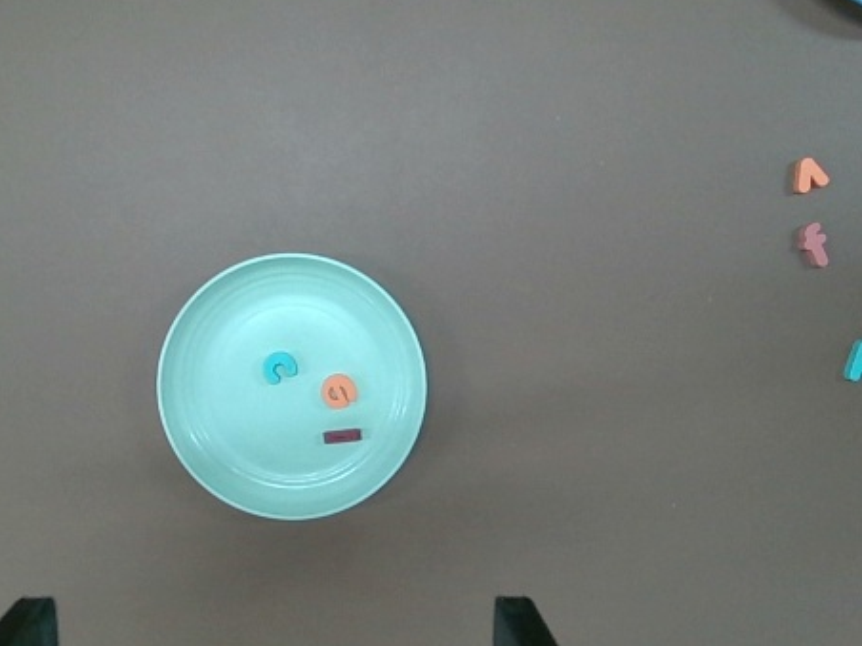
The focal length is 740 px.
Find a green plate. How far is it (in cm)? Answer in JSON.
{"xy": [287, 444], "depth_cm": 56.1}
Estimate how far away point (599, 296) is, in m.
0.558
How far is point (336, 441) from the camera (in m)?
0.559
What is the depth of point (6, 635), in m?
0.131
